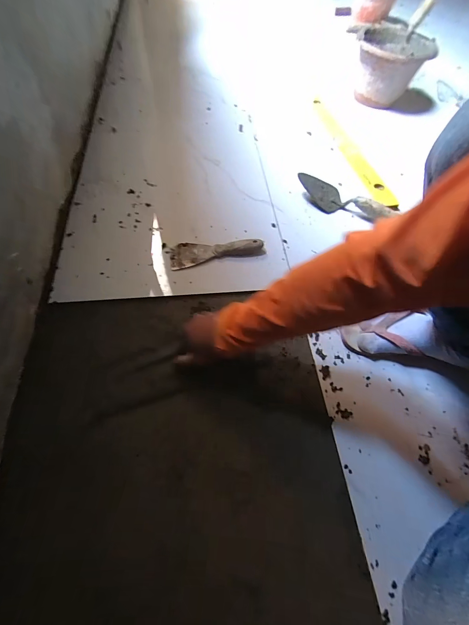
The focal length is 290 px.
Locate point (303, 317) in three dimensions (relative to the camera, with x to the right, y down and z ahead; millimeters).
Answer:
(83, 6, 350)

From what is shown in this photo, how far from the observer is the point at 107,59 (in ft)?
3.630

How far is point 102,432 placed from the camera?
1.399 ft

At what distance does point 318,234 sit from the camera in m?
0.694

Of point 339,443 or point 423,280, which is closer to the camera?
point 423,280

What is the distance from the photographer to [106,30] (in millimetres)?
1183

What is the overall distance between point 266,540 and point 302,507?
0.068 metres

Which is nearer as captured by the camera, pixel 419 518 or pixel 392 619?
pixel 392 619

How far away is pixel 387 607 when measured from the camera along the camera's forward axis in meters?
0.361

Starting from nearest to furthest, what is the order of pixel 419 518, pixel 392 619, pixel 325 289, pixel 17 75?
pixel 325 289
pixel 392 619
pixel 419 518
pixel 17 75

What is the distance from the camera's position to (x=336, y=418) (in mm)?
473

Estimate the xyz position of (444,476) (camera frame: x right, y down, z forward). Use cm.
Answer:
(31.7, 24.8, 43.9)

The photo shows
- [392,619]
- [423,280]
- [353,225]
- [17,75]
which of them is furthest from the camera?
[353,225]

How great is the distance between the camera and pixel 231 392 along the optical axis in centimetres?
48.6

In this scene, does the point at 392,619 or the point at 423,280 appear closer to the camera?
the point at 423,280

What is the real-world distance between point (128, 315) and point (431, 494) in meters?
0.564

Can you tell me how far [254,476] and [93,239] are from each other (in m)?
0.571

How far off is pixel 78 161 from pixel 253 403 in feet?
2.567

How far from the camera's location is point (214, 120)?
932 mm

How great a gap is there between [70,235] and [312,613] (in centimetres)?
77.1

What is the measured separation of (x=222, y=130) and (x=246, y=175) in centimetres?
23.7

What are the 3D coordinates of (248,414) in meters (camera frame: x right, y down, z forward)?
(0.022, 0.164, 0.466)

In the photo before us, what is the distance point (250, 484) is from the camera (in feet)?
1.423
